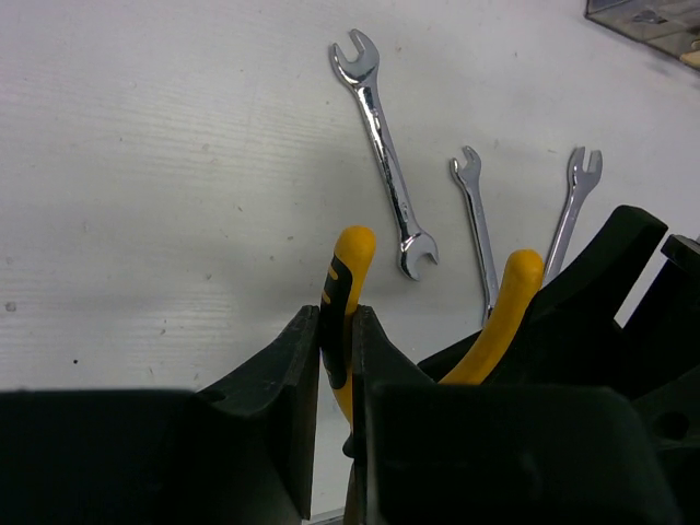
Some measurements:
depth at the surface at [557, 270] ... 34.9 centimetres.
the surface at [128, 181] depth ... 19.7 centimetres.
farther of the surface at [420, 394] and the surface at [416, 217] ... The surface at [416, 217].
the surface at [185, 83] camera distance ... 20.2 centimetres.
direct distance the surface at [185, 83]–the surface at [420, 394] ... 21.2 centimetres.
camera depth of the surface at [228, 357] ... 23.3 centimetres.
